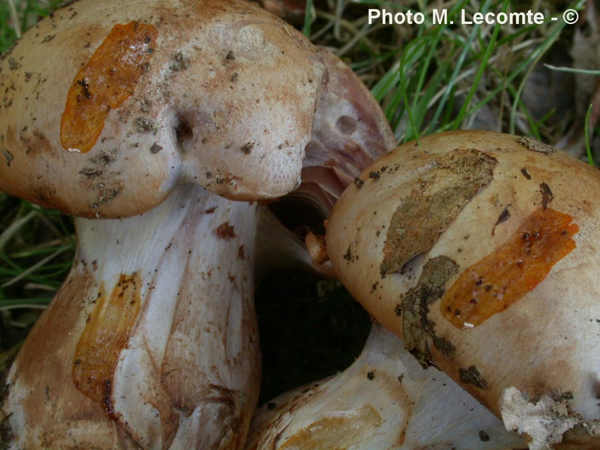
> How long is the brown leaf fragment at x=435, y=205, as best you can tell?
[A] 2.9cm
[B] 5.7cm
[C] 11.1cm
A
